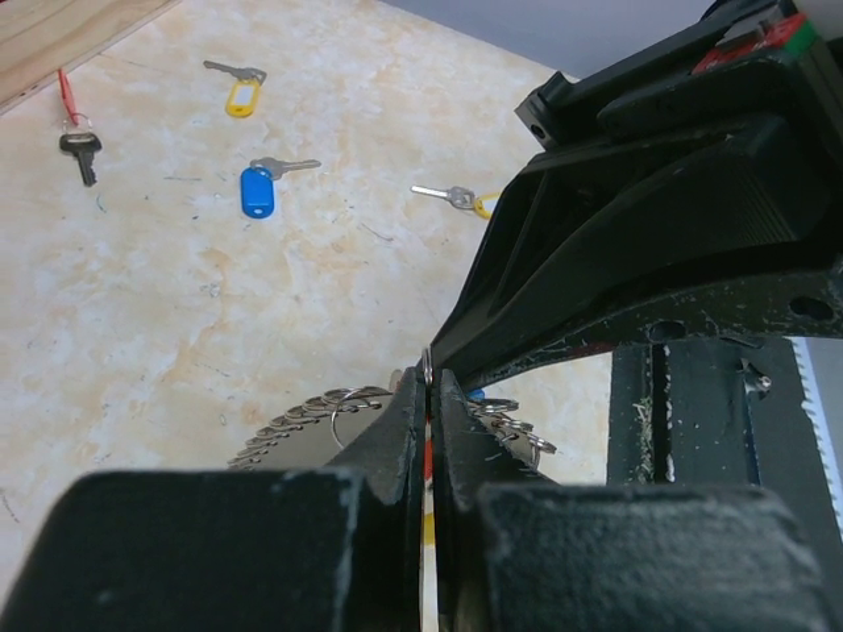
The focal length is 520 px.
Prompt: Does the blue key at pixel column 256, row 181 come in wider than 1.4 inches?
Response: No

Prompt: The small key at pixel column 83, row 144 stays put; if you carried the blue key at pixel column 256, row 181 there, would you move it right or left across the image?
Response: left

